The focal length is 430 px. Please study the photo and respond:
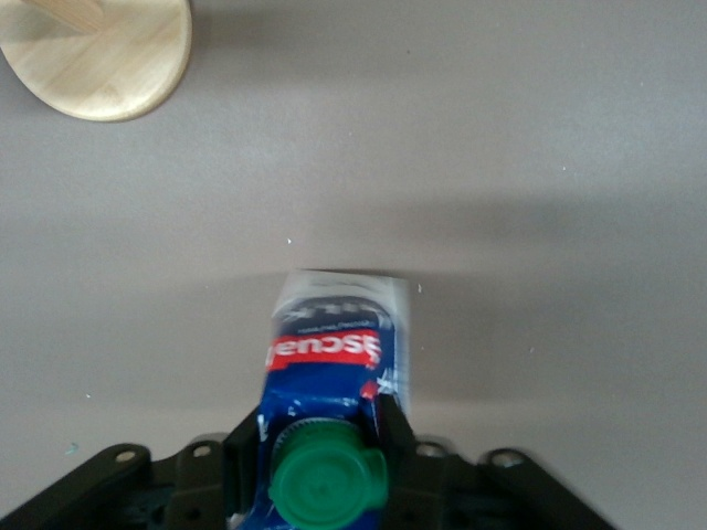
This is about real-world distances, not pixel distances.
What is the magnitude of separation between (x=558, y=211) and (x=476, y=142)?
0.077m

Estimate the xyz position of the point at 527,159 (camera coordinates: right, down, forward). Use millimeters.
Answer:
(119, -77, 297)

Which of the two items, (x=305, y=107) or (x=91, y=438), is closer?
(x=305, y=107)

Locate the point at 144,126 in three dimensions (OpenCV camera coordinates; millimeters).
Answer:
(-148, -100, 295)

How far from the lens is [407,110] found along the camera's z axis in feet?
0.954

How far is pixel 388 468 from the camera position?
12.1cm

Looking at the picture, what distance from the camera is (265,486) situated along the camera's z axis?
129 mm

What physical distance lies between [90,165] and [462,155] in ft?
0.861

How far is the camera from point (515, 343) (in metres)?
0.325

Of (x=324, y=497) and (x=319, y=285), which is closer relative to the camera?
(x=324, y=497)

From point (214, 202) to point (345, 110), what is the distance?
11.2cm

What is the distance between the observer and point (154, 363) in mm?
332

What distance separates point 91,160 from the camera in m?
0.300

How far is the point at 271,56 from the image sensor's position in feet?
0.934

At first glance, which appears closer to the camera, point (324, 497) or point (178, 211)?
point (324, 497)

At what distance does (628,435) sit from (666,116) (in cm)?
24.3

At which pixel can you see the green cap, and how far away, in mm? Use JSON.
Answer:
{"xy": [328, 480], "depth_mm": 120}

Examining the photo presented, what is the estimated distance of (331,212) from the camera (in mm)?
306
